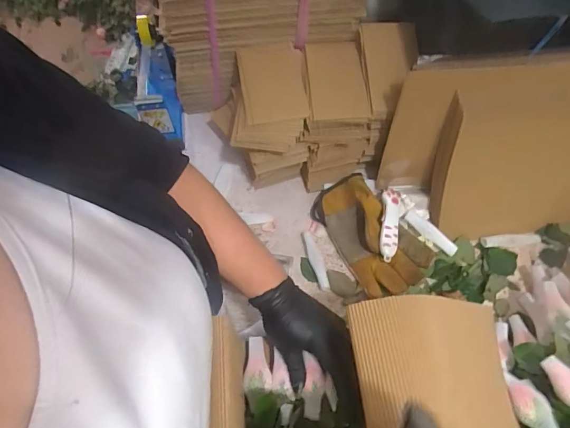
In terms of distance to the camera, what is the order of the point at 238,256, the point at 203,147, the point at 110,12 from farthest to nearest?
the point at 110,12 → the point at 203,147 → the point at 238,256

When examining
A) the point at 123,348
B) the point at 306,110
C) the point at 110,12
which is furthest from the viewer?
the point at 110,12

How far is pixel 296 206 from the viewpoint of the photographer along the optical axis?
65.2cm

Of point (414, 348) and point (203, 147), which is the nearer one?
point (414, 348)

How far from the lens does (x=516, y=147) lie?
589 millimetres

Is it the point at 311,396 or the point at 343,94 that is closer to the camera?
the point at 311,396

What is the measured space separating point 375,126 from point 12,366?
0.521 meters

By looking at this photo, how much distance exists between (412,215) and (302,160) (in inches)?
7.59

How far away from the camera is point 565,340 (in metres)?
0.487

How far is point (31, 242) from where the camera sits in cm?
20.7

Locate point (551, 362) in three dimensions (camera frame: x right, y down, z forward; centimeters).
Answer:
(30.3, 16.8, 46.2)

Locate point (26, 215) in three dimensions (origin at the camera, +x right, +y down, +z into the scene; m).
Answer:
(-0.132, 0.001, 0.207)

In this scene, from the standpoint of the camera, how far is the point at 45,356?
0.205 m

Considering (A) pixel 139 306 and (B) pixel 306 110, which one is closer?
(A) pixel 139 306

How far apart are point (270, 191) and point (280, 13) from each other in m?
0.262

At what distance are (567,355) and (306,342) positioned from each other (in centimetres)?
31.8

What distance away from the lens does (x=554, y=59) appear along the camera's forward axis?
509mm

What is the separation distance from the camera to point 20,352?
20.0cm

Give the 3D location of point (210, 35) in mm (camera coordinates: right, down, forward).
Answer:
(-106, -253, 577)

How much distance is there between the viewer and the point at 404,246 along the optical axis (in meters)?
0.597

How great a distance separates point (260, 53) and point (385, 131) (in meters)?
0.221

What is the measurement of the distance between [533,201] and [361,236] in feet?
0.919

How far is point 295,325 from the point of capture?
44.0 centimetres
